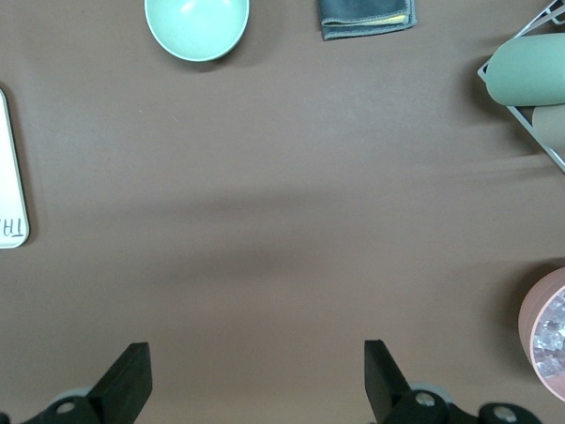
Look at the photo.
**How far is the spot at column 372, row 286 from where the picture was taken? Use millimeters. Answer in JSON.**
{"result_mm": 556}

**how far behind the spot at column 521, row 409, depth-wise, is the spot at column 322, row 394? Use millimeters. Answer in JSON.**
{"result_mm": 501}

**the depth at the spot at column 434, row 278? Use millimeters. Answer in JSON.**
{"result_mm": 544}

**What's the depth of the spot at column 196, row 195 in this frame? Use millimeters. Answer in JSON.**
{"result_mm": 557}

**What depth does the camera see the spot at column 454, row 67 at? Use millimeters. Answer in JSON.**
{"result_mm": 489}

**Camera distance of the spot at column 207, row 120? Use millimeters. Answer in JSON.**
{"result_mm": 535}

**I want to know how far the spot at column 521, row 409 is from the spot at column 454, row 67. Use millimeters. Answer in JSON.**
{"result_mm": 496}

